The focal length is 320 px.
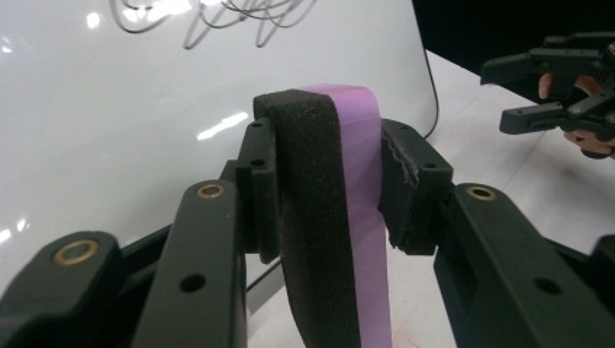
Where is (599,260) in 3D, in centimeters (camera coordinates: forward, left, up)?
(6.2, -5.8, -1.7)

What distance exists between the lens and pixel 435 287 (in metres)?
0.245

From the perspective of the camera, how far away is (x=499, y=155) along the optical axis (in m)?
0.359

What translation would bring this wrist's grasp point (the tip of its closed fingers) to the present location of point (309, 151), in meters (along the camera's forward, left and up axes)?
(-0.012, 0.004, 0.002)

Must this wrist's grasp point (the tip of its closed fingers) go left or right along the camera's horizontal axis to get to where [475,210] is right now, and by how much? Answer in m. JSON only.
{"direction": "right", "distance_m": 0.033}

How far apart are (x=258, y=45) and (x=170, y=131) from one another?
0.080m

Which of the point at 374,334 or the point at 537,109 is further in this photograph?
the point at 537,109

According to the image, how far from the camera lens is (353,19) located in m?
0.252

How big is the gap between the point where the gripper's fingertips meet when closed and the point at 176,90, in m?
0.107

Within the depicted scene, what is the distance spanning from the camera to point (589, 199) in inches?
13.04

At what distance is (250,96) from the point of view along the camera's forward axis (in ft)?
0.650

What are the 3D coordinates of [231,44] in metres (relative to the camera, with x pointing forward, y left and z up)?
(0.190, 0.046, 0.079)

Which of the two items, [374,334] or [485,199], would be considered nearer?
[485,199]

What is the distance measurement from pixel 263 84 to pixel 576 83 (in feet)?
0.979

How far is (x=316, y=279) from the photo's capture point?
0.338ft

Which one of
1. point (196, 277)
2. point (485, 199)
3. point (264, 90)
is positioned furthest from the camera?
point (264, 90)

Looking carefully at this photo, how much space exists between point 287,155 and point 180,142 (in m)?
0.100

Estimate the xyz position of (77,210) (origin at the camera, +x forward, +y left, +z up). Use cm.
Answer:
(14.4, 10.6, -1.7)

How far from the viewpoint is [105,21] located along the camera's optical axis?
5.91 inches

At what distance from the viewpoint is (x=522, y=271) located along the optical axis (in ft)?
0.180

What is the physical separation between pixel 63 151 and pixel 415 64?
28.9cm

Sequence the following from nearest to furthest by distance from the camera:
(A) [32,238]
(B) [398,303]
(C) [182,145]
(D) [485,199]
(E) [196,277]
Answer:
(E) [196,277] → (D) [485,199] → (A) [32,238] → (C) [182,145] → (B) [398,303]

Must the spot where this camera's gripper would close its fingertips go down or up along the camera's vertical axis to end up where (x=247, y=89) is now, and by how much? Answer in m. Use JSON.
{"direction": "up", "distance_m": 0.049}

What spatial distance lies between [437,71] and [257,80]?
0.367m

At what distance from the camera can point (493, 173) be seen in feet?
1.112

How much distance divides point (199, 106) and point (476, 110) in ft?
1.220

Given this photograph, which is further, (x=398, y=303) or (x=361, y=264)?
(x=398, y=303)
